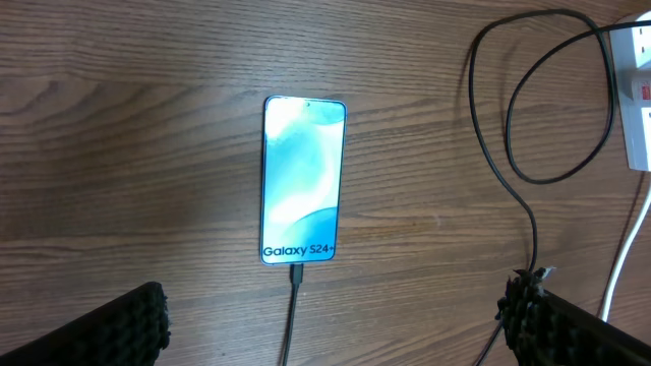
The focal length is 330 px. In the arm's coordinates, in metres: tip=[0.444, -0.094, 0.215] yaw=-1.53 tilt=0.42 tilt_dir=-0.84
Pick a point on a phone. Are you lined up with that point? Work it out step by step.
Phone: pixel (303, 121)
Spot straight below the gripper: (245, 175)
Gap right in the picture ≈ 0.051 m
Gap up in the picture ≈ 0.048 m
Picture right, in the arm's axes = (cos(yaw), sin(yaw)) = (cos(-1.53), sin(-1.53)) = (0.041, -0.999)
Picture up, in the arm's axes = (-sin(yaw), cos(yaw)) = (0.999, 0.041)
Move = gap right × picture right + gap up × picture up = 0.051 × (0.041, -0.999) + 0.048 × (0.999, 0.041) = (0.050, -0.049) m
New position = tip + move = (0.444, -0.094) + (0.050, -0.049) = (0.494, -0.143) m
Distance to move = √(0.050² + (-0.049)²) = 0.070 m
Lined up (within 0.02 m)? 0.070 ≥ 0.02, so no
